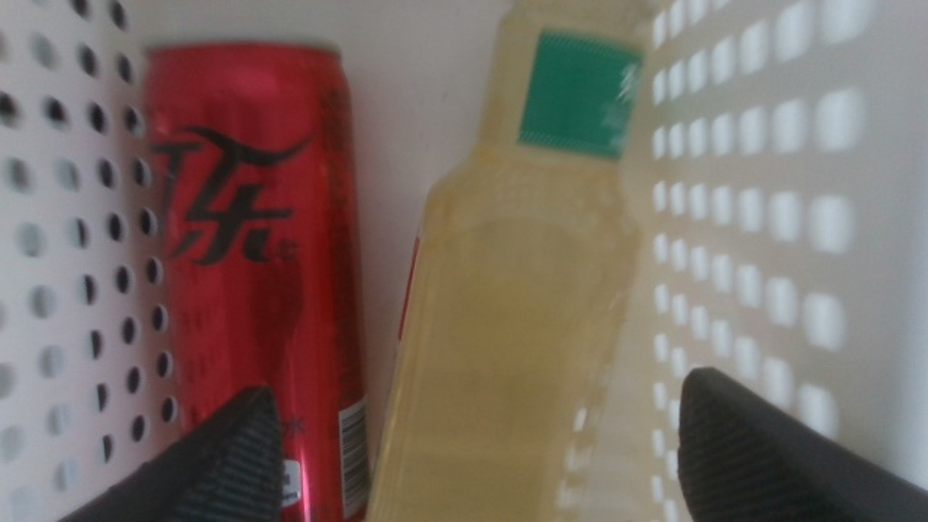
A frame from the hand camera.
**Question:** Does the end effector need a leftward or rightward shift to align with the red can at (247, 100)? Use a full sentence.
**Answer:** To center on the red can at (247, 100), the arm must translate left.

